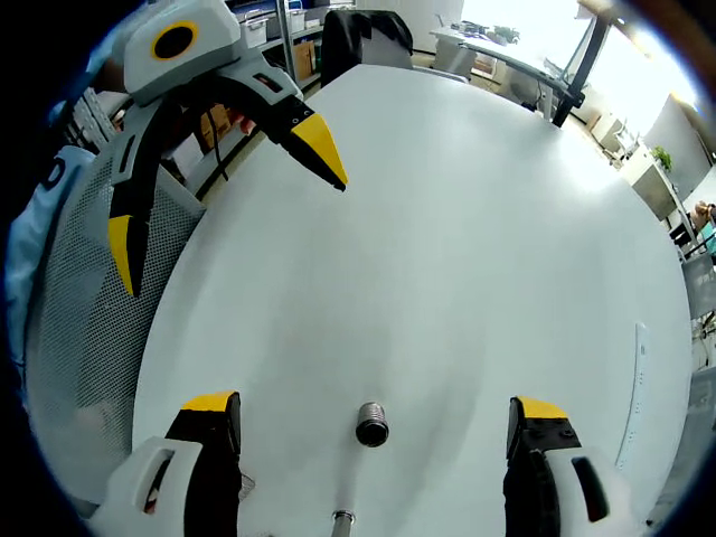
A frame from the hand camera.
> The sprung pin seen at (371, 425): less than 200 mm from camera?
Yes.
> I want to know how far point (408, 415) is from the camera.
~144 mm.
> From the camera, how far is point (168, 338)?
~156 mm.
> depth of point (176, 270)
~179 mm.
